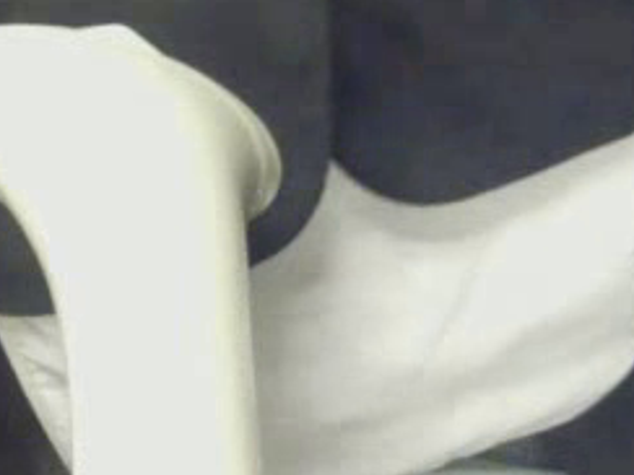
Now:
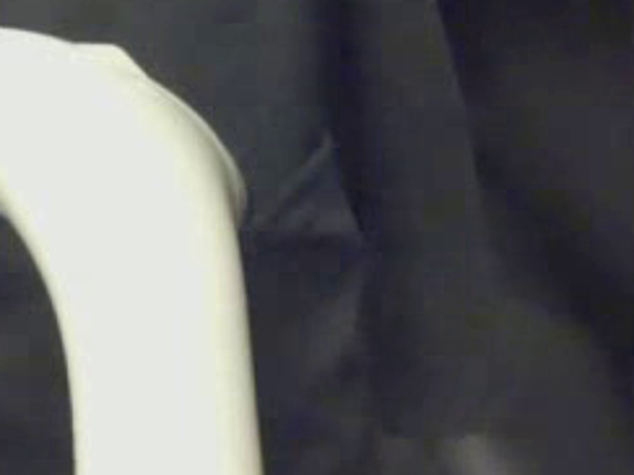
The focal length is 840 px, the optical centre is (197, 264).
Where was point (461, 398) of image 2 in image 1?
out of view
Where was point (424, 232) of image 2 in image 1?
out of view
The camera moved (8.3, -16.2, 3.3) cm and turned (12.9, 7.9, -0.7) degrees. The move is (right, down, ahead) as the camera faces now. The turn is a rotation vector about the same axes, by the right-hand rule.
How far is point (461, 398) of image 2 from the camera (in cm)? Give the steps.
Match in image 1: out of view, so can't triangulate
Estimated depth ≈ 35.2 cm
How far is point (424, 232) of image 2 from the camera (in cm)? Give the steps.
Match in image 1: out of view, so can't triangulate
Estimated depth ≈ 31.7 cm
